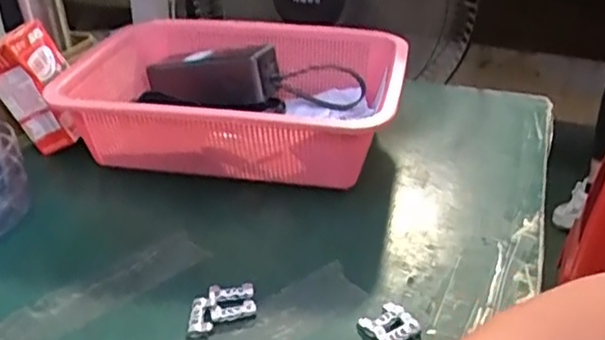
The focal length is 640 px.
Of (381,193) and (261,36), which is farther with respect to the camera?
(261,36)

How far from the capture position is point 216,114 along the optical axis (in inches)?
19.91

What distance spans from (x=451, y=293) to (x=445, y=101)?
0.297 metres

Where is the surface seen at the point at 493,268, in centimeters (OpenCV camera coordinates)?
(14.0, 7.2, 46.7)

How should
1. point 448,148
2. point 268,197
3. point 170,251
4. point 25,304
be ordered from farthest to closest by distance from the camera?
point 448,148
point 268,197
point 170,251
point 25,304

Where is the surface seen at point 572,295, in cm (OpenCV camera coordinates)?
(13.0, 6.0, 30.7)

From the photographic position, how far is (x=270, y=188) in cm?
55.5

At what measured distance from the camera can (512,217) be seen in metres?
0.528

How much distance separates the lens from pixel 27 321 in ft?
1.393

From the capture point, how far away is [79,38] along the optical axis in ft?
2.405

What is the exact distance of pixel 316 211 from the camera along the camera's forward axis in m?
0.532

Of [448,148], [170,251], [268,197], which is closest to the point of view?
[170,251]

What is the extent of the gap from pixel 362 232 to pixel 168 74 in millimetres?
261

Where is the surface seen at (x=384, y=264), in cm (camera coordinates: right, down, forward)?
(6.1, 7.0, 47.6)

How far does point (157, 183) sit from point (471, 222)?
0.272 metres

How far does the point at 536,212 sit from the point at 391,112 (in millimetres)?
154

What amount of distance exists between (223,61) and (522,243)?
1.023 ft

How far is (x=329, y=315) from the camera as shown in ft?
1.400

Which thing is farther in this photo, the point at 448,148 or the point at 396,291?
the point at 448,148

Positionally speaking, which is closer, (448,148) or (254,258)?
(254,258)

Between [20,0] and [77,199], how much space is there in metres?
0.236

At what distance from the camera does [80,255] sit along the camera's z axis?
0.495m

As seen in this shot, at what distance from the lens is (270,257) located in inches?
18.49
